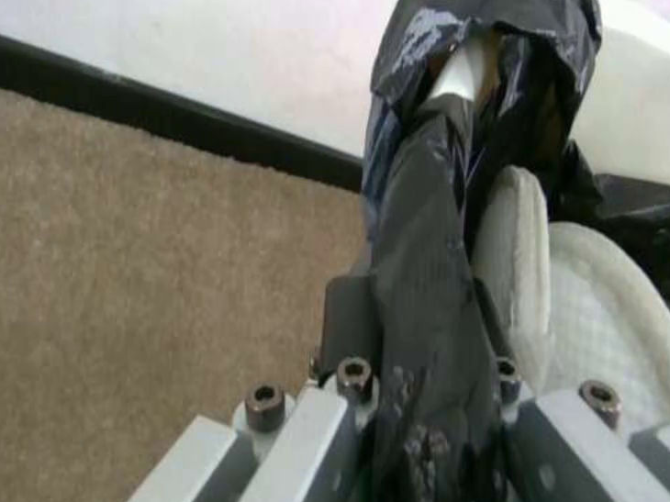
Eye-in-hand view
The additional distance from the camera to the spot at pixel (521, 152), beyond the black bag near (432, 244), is 4.8 centimetres.
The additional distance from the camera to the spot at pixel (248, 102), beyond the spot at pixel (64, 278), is 8.5 centimetres.
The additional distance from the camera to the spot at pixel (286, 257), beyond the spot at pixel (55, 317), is 13.9 centimetres.
